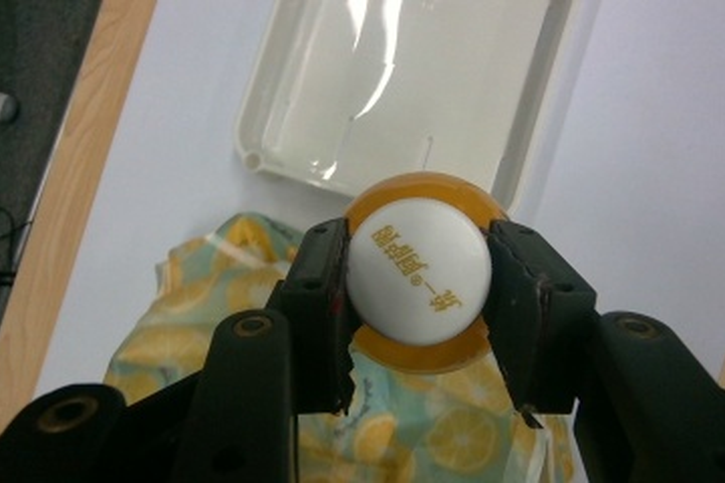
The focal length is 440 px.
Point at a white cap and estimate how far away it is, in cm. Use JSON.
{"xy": [417, 276], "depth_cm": 9.2}
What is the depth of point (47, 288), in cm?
40.8
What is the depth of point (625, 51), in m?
0.31
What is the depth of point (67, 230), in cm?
40.5
